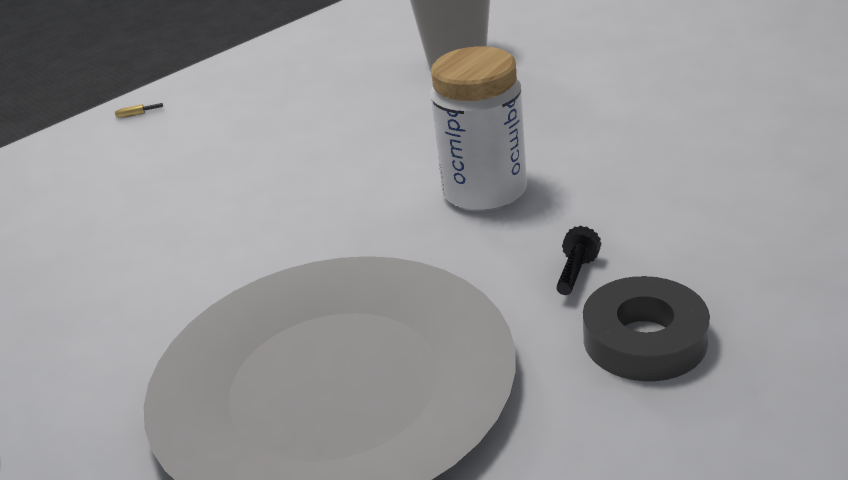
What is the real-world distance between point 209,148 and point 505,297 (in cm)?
33.7

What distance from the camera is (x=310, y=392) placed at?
21.17 inches

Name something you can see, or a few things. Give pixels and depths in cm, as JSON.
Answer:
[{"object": "plate", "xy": [332, 376], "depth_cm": 54.7}, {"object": "plug", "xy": [135, 110], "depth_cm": 87.2}]

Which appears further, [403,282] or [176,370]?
[403,282]

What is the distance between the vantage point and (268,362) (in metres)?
0.56

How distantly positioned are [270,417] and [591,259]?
0.749 ft

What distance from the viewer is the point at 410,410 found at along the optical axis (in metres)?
0.52

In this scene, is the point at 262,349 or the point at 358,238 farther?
the point at 358,238

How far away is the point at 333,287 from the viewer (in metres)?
0.61

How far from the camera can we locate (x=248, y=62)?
95.0cm

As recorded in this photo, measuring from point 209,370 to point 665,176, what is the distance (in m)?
0.35

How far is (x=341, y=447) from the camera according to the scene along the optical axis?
50.0cm

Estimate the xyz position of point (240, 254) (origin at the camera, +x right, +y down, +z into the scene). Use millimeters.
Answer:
(-130, 10, 668)

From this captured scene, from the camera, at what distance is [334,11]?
40.90 inches

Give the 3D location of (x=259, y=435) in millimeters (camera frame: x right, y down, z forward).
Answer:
(-90, 107, 514)

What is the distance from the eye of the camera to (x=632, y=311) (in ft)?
1.82

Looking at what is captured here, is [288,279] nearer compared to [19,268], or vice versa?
[288,279]

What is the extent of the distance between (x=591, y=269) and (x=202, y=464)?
10.67 inches
